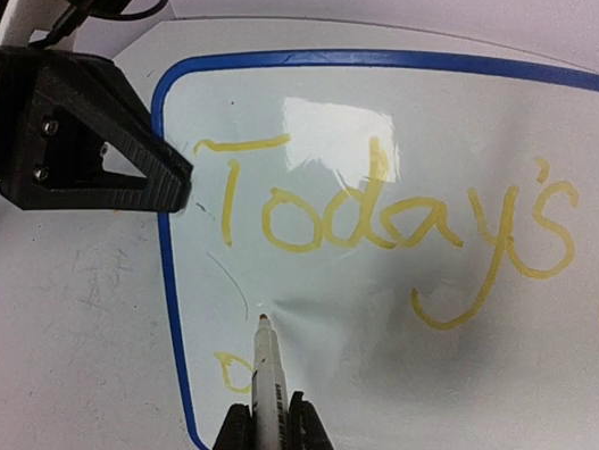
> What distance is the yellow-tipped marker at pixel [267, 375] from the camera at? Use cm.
Roughly 10.3cm.
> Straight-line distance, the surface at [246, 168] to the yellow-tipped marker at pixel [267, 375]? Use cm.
Roughly 7.3cm.
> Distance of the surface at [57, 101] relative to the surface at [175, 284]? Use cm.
Roughly 9.4cm.
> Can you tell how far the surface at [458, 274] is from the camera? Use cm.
Roughly 12.9cm.
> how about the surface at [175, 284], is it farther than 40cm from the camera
No.
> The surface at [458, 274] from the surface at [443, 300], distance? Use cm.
Roughly 1.1cm.
